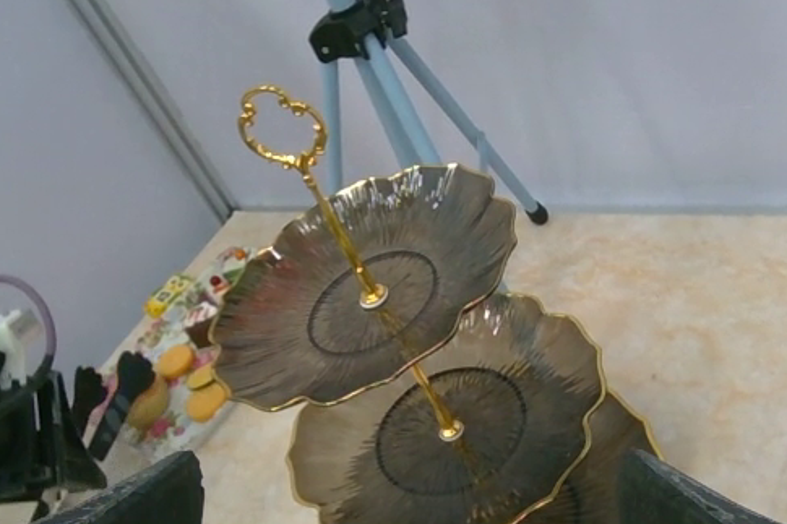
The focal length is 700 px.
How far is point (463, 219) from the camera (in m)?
0.361
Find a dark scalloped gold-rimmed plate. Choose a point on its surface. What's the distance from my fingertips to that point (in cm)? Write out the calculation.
Where the fingertips would meet: at (408, 465), depth ≈ 14.9 cm
Dark scalloped gold-rimmed plate: at (313, 347), depth ≈ 35.8 cm
Ahead = object depth - fingertip depth = 35.8 - 14.9 = 20.9 cm
Right of the fingertips ≈ -5.4 cm
Down from the fingertips ≈ -3.1 cm
Distance = sqrt(ahead^2 + right^2 + down^2) = sqrt(20.9^2 + (-5.4)^2 + (-3.1)^2) = 21.8 cm
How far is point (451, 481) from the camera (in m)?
0.415
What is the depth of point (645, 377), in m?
0.573
